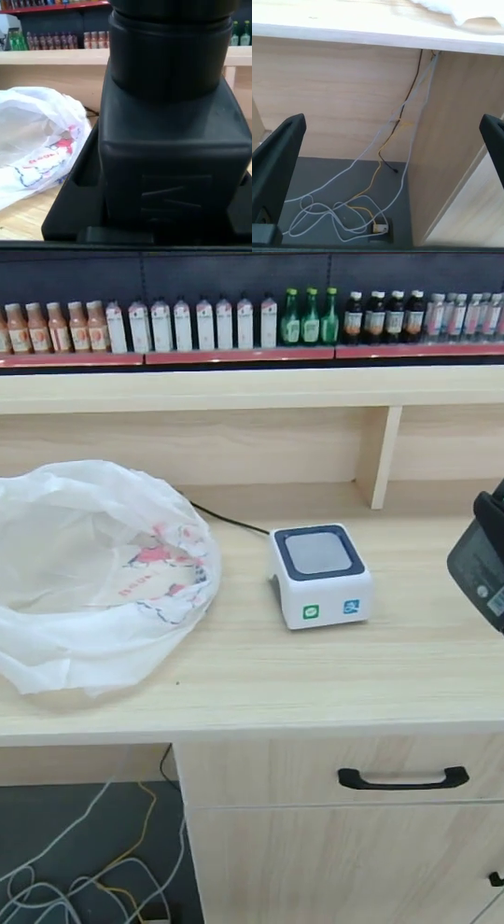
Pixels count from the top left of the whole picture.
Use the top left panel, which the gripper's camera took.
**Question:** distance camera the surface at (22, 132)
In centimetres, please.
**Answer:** about 59.6 cm

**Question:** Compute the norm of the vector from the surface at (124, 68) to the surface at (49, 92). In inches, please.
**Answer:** about 21.2 in

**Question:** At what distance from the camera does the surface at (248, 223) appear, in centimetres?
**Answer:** about 6.6 cm

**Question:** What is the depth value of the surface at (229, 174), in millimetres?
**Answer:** about 57 mm

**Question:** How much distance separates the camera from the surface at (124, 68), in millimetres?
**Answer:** about 62 mm

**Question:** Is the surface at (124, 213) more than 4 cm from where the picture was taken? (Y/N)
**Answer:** Y

